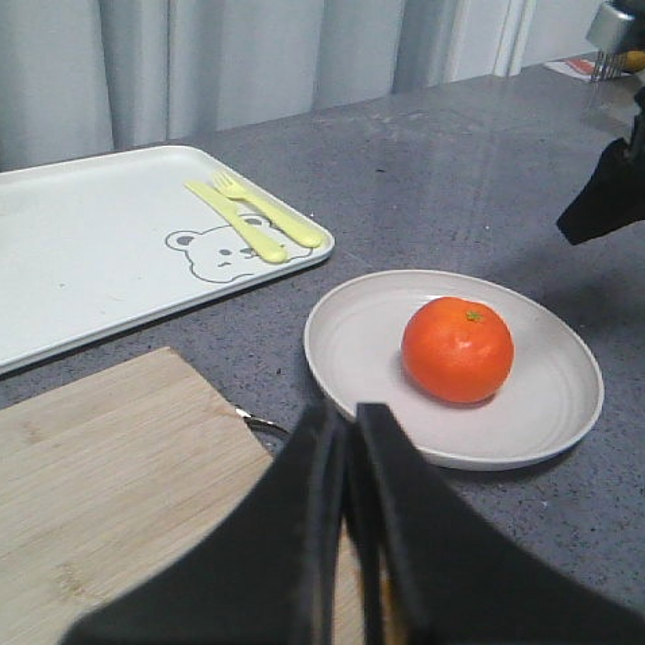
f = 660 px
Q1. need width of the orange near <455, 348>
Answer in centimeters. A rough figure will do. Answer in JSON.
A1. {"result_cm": 7}

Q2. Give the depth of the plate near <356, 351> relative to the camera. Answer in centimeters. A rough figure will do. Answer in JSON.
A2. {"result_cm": 47}

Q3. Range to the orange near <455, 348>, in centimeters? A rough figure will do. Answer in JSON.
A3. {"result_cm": 41}

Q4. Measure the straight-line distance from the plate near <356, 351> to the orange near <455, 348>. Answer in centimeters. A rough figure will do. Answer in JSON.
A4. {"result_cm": 8}

